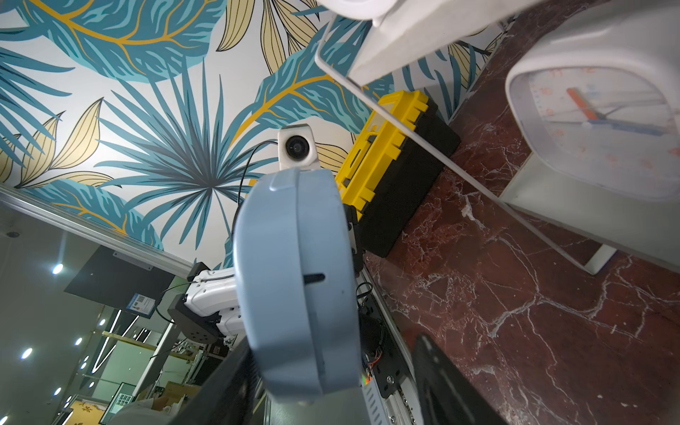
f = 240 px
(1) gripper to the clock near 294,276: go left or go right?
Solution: left
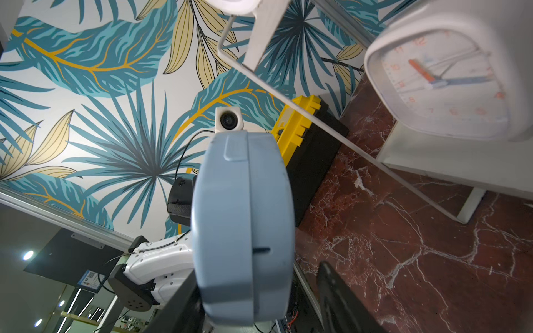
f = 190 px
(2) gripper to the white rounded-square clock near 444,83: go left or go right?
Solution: right
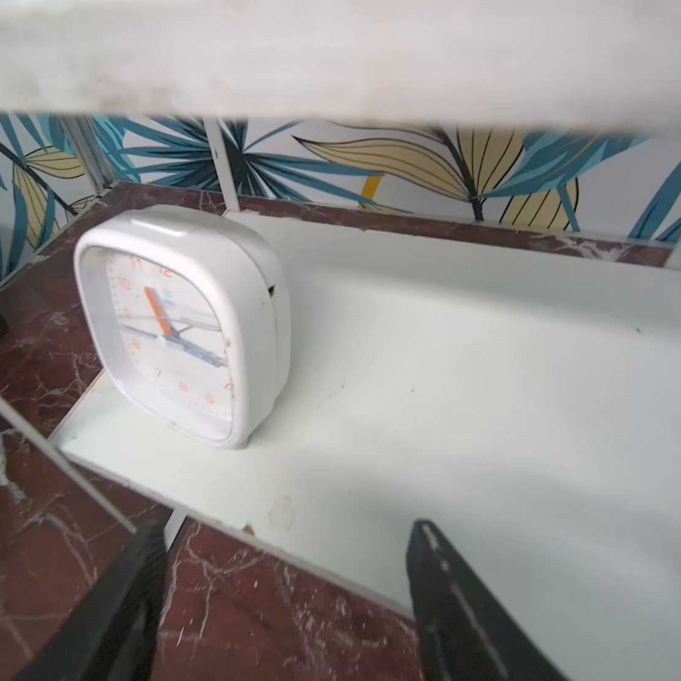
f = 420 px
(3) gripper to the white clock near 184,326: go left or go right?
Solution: left
